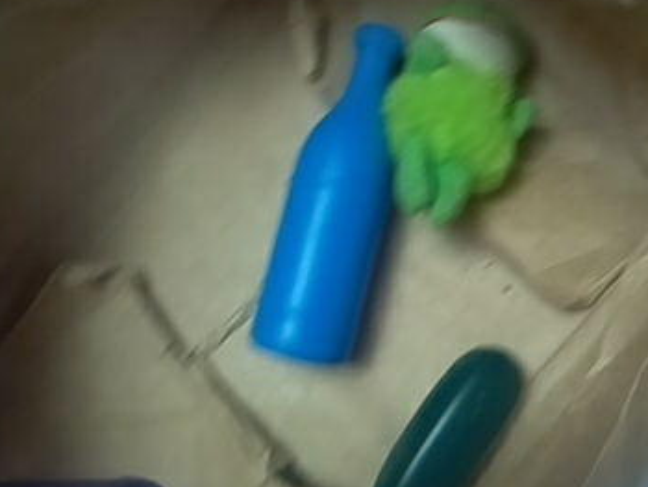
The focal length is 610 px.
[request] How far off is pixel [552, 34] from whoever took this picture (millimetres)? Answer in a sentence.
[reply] Along the camera's viewing axis, pixel [552, 34] is 203 mm out.
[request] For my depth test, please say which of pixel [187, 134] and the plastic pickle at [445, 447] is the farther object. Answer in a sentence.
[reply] Comparing pixel [187, 134] with the plastic pickle at [445, 447], the object at greater depth is pixel [187, 134].
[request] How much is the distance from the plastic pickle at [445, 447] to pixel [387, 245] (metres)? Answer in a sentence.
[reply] The distance separating the plastic pickle at [445, 447] and pixel [387, 245] is roughly 0.072 m.
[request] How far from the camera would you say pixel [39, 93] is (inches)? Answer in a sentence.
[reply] In camera coordinates, pixel [39, 93] has a depth of 8.6 in.
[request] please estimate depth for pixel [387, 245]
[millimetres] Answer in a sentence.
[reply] The estimated depth of pixel [387, 245] from the camera is 215 mm.
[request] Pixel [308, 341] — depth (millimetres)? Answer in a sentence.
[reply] The estimated depth of pixel [308, 341] from the camera is 188 mm.
